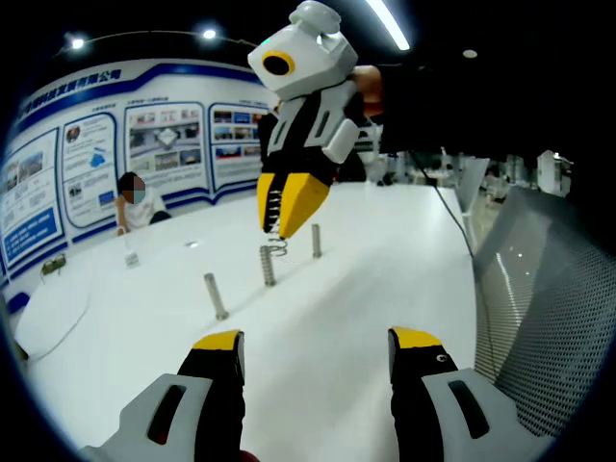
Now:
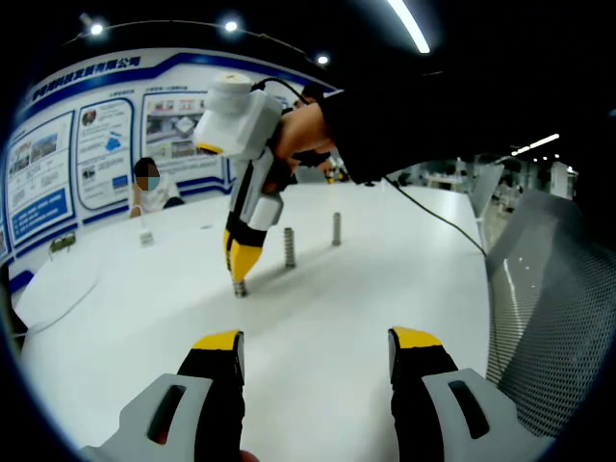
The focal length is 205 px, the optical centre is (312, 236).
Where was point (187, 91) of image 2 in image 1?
[168, 102]
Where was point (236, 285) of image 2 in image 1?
[218, 308]
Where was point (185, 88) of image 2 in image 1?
[166, 99]
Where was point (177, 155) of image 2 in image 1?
[161, 168]
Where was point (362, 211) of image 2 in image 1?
[346, 215]
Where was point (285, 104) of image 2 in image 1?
[266, 109]
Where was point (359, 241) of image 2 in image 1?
[342, 249]
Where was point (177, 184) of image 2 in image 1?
[162, 197]
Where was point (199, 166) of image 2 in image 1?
[184, 178]
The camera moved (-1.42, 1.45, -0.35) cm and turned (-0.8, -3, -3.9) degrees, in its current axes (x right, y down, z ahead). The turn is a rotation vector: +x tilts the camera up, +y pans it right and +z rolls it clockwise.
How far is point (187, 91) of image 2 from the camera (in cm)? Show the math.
In image 1: (168, 102)
Lens distortion: too large to triangulate
Depth by eye ~ 144.9 cm
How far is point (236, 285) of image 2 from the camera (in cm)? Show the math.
In image 1: (218, 308)
Lens distortion: too large to triangulate
Depth by eye ~ 21.6 cm
